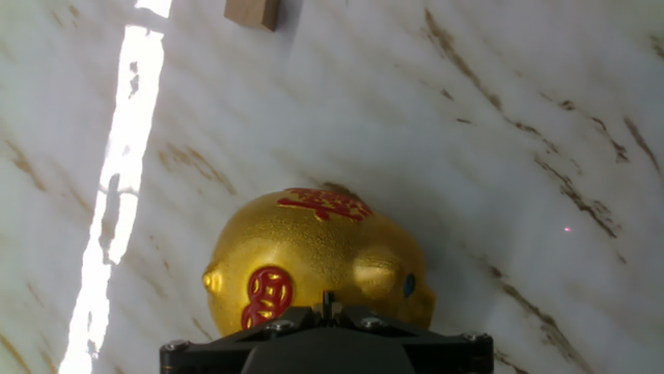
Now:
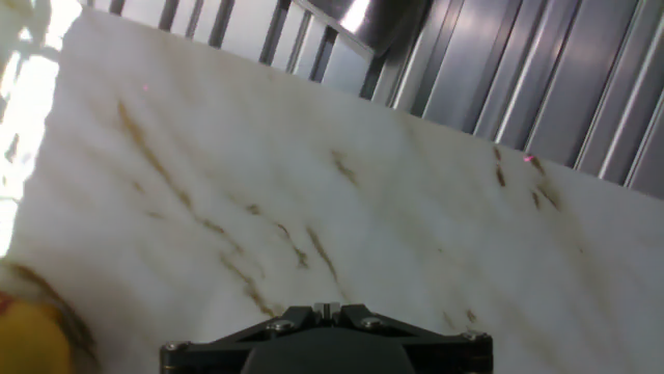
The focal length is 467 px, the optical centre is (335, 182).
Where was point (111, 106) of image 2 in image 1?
[416, 17]
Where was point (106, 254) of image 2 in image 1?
[415, 164]
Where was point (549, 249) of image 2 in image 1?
out of view
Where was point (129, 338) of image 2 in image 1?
[441, 244]
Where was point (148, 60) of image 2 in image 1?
out of view
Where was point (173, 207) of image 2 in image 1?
[482, 111]
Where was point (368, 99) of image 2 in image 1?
out of view
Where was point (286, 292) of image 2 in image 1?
[604, 186]
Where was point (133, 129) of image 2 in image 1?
[439, 37]
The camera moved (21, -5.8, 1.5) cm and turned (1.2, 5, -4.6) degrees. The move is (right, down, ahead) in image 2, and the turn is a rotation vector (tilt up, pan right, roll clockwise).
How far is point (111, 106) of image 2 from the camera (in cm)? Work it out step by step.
Same point in image 1: (416, 17)
Lens distortion: small
With the camera's turn undone = (416, 17) rotated by (-1.2, -5, 4.6) degrees = (386, 35)
Disparity in x = 386 − 111 = 275 px
Pixels from centre = 386 − 335 = 51 px
Depth = (focal length × move right − pixels from centre × move ahead) ÷ disparity = (467 × 21 − 51 × 1.5) ÷ 275 = (9807 − 76.5) ÷ 275 = 9730.5 ÷ 275 = 35.4 cm
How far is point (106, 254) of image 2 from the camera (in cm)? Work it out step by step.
Same point in image 1: (415, 164)
Lens distortion: small
With the camera's turn undone = (415, 164) rotated by (-1.2, -5, 4.6) degrees = (374, 179)
Disparity in x = 374 − 106 = 268 px
Pixels from centre = 374 − 335 = 39 px
Depth = (focal length × move right − pixels from centre × move ahead) ÷ disparity = (467 × 21 − 39 × 1.5) ÷ 268 = (9807 − 58.5) ÷ 268 = 9748.5 ÷ 268 = 36.4 cm
